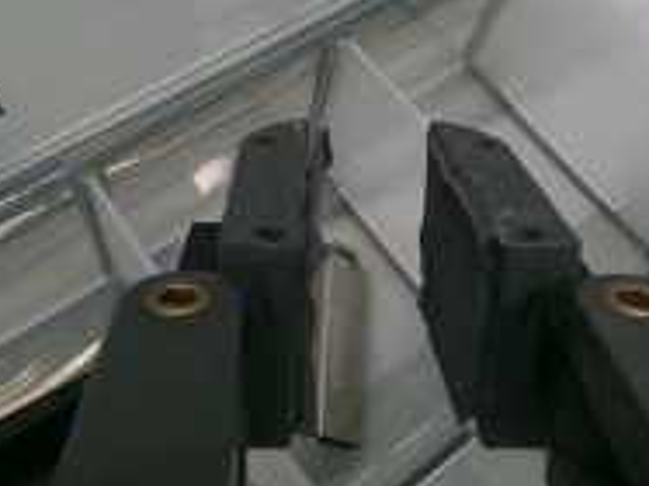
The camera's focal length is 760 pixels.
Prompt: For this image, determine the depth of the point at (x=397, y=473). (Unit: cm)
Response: 13.8 cm.

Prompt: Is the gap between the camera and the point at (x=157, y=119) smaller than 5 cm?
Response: No.

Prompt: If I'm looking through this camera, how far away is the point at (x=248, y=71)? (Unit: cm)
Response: 12.5 cm.

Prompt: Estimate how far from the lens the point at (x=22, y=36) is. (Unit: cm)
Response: 16.4 cm.

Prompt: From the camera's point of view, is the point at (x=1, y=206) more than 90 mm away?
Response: Yes.

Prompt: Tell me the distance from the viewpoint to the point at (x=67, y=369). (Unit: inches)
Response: 5.5 in.

